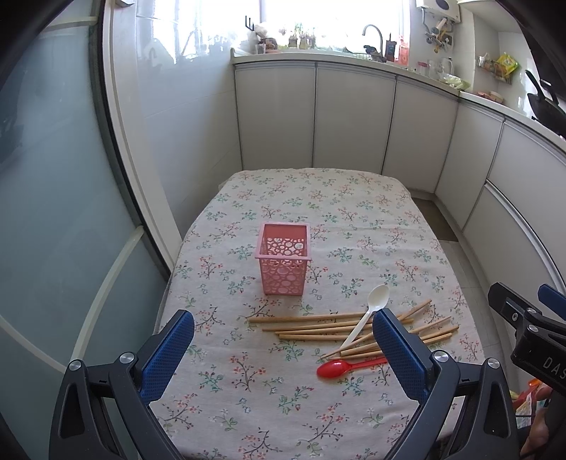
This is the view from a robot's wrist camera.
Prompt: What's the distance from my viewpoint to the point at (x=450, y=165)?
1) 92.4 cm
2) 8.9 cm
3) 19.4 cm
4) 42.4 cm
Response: 1

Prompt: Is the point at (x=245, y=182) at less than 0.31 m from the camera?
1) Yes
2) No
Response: 2

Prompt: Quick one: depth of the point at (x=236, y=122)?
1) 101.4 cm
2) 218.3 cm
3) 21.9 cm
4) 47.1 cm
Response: 1

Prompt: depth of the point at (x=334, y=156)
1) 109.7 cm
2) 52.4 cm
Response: 1

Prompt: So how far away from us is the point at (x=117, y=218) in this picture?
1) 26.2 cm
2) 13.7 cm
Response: 1

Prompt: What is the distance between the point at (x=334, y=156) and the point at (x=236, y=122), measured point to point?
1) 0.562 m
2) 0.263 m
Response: 1

